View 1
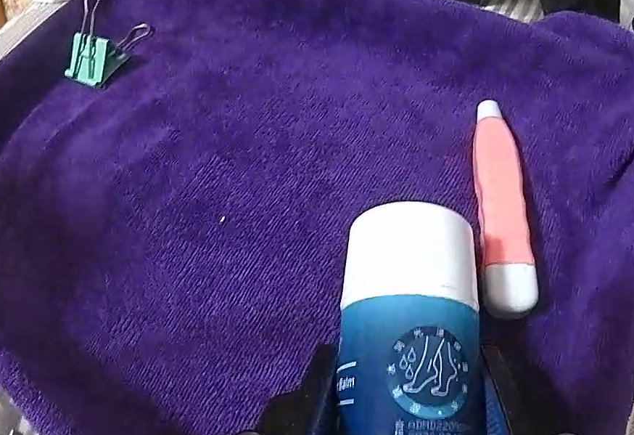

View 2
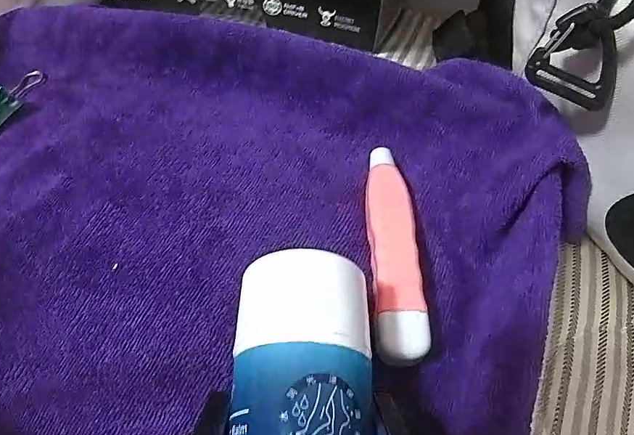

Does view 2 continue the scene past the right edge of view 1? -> yes
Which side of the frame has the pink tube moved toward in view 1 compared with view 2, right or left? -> right
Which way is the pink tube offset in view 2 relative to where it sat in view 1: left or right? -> left
